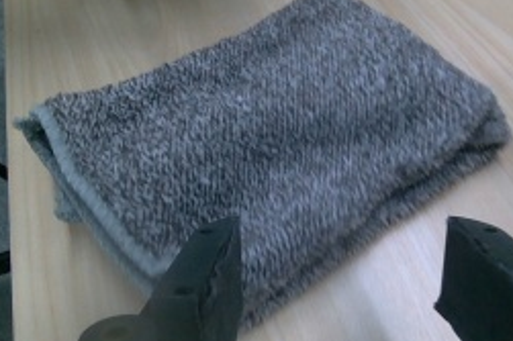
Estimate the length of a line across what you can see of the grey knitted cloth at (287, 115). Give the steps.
Physical span: about 14.1 cm
Edge pixels: (103, 244), (410, 31)
Span in pixels = sqrt((410 - 103)^2 + (244 - 31)^2) = 374 px
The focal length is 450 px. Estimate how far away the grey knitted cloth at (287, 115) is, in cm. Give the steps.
Distance from the camera = focal length * physical span / span in pixels = 450 * 14.1 / 374 = 17.0 cm
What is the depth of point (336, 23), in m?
0.18
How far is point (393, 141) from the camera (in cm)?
16.2
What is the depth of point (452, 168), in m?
0.17
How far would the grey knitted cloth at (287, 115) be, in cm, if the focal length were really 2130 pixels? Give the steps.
Distance from the camera = focal length * physical span / span in pixels = 2130 * 14.1 / 374 = 80.3 cm
